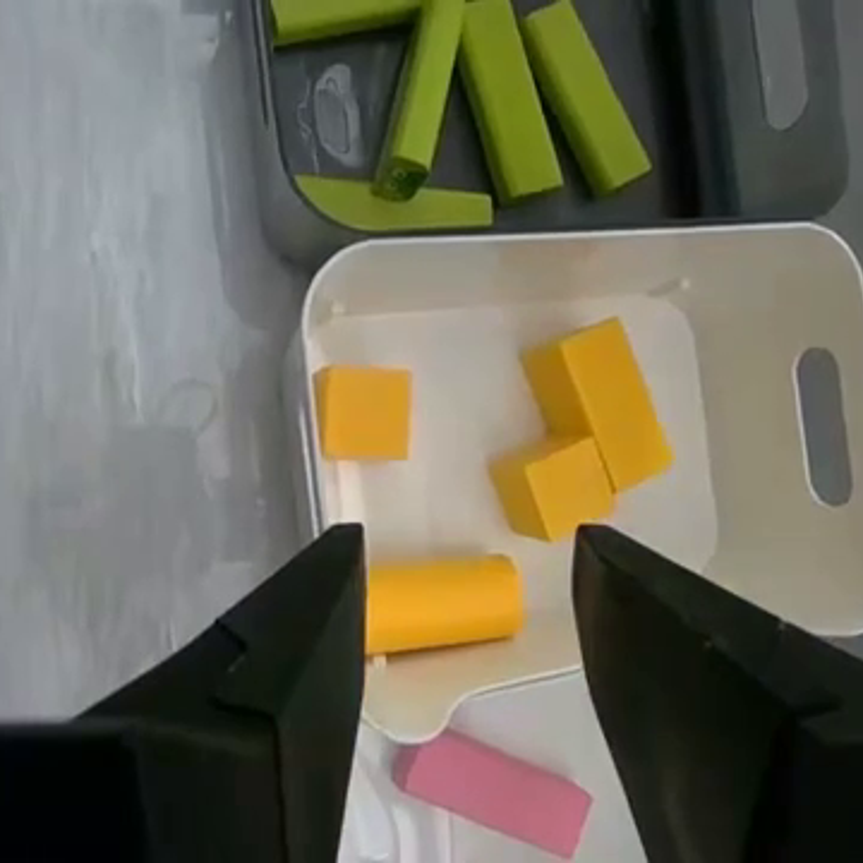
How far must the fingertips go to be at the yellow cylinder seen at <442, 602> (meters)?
Roughly 0.165 meters.

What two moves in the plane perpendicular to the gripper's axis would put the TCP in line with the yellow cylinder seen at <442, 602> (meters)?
The in-plane displacement from the gripper axis to the yellow cylinder seen at <442, 602> amounts to 0.008 meters to the right and 0.093 meters down.

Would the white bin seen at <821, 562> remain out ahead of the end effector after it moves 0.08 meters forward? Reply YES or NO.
YES

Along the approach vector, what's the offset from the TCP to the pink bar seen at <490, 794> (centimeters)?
Something like 12.7 centimeters.

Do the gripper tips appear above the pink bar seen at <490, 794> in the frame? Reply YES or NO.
YES.

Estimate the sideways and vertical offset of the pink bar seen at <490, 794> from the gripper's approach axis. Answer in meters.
To center the pink bar seen at <490, 794> on the tool axis, the gripper moves 0.027 meters to the right and 0.170 meters down.

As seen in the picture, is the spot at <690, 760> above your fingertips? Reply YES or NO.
NO.

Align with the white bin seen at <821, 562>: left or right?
Looks like right.

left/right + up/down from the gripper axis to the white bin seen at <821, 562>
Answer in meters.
To center the white bin seen at <821, 562> on the tool axis, the gripper moves 0.149 meters to the right and 0.088 meters down.

